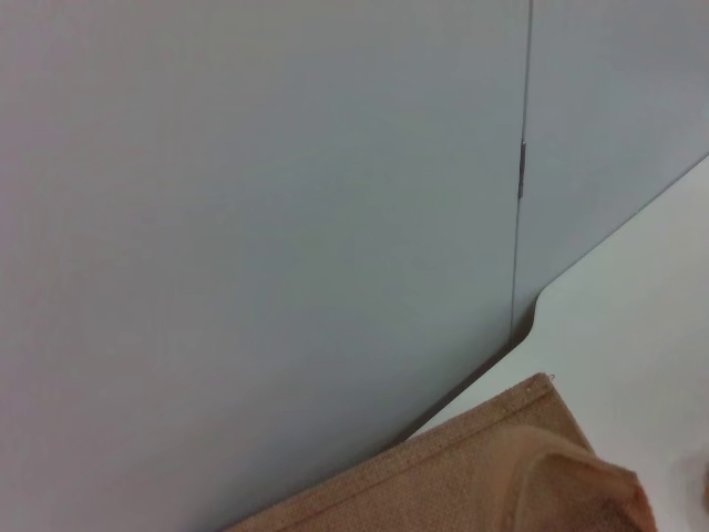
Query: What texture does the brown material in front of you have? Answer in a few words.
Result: A coarse, woven texture
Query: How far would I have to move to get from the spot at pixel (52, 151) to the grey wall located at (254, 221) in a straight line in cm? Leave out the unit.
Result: 10.5
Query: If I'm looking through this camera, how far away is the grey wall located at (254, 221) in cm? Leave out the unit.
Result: 34.1
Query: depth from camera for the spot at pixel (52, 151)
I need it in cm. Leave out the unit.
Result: 26.3
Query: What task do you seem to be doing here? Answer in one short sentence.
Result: I seem to be handling a brown fabric item beside a pale grey panel.
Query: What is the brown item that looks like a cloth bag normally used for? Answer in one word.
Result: Carrying
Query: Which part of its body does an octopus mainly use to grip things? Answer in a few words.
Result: The suckers on its arms
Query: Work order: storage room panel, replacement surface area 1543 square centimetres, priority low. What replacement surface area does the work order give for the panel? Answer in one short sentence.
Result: The replacement surface area is 1543 square centimetres.
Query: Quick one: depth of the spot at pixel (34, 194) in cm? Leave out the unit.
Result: 26.8
